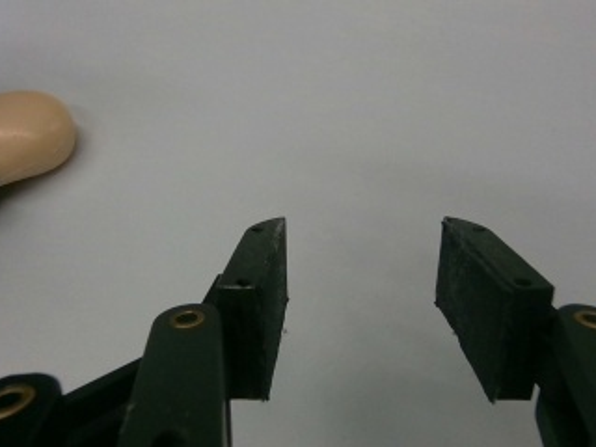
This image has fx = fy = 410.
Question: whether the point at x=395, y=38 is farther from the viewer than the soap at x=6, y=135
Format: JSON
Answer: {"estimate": true}

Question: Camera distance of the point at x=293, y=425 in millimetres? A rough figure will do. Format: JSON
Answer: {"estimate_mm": 122}

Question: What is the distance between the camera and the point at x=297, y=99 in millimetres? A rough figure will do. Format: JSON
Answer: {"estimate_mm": 212}

